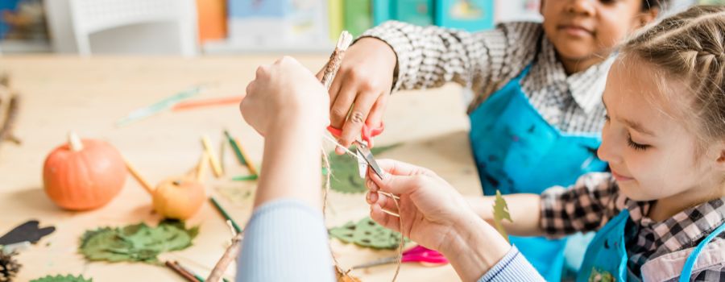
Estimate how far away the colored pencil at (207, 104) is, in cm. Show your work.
Edges: (173, 107), (242, 99)
Real size across the line of sight: about 15.7 cm
Apparent size = sqrt((242 - 173)^2 + (107 - 99)^2) = 69 px
Focal length: about 590 px
Distance from the camera = focal length * real size / apparent size = 590 * 15.7 / 69 = 134.2 cm
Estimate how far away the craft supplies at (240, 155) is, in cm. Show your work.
Edges: (225, 129), (253, 174)
Real size across the line of sight: about 10.1 cm
Apparent size = sqrt((253 - 225)^2 + (174 - 129)^2) = 53 px
Distance from the camera = focal length * real size / apparent size = 590 * 10.1 / 53 = 112.4 cm
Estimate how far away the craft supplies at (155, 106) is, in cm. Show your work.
Edges: (115, 124), (203, 87)
Real size across the line of sight: about 21.2 cm
Apparent size = sqrt((203 - 115)^2 + (124 - 87)^2) = 95 px
Distance from the camera = focal length * real size / apparent size = 590 * 21.2 / 95 = 131.7 cm
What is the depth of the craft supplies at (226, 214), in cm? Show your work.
Edges: (210, 196), (239, 232)
Real size across the line of sight: about 7.3 cm
Apparent size = sqrt((239 - 210)^2 + (232 - 196)^2) = 46 px
Distance from the camera = focal length * real size / apparent size = 590 * 7.3 / 46 = 93.6 cm
